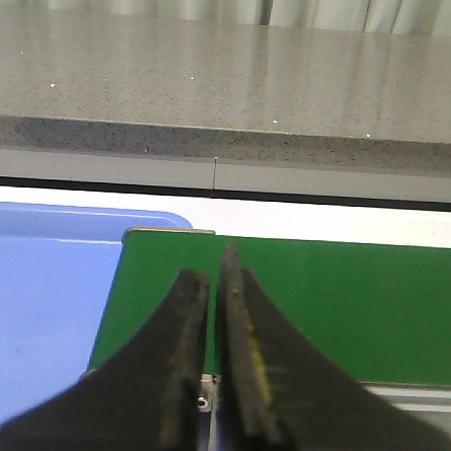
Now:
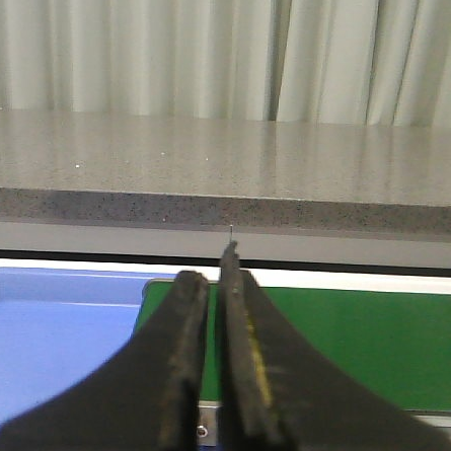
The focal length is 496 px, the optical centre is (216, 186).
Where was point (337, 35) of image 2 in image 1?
out of view
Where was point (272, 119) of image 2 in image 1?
[264, 22]
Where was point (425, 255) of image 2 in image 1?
[410, 190]
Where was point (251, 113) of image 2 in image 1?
[243, 14]
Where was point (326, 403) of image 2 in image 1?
on the gripper
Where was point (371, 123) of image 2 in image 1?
[369, 29]
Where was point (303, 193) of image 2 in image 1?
[291, 124]
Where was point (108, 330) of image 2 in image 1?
[89, 270]
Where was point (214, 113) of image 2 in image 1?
[202, 14]
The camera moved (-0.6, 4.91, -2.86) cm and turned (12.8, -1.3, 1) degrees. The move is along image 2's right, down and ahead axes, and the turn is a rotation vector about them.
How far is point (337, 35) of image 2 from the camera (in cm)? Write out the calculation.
Same point in image 1: out of view, so can't triangulate
Depth by eye ≈ 108.8 cm
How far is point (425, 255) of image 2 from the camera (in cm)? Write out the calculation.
Same point in image 1: (410, 190)
Lens distortion: small
Corrected for the turn = (410, 190) rotated by (-12.8, 1.3, -1) degrees = (430, 300)
Shift in y = 300 - 255 = 45 px
Pixels from centre = 300 - 186 = 114 px
Depth = (focal length * move down - pixels from centre * move ahead) / shift = (496 * 4.91 - 114 * (-2.86)) / 45 = (2435.36 - (-326.04)) / 45 = 2761.4 / 45 = 61.4 cm
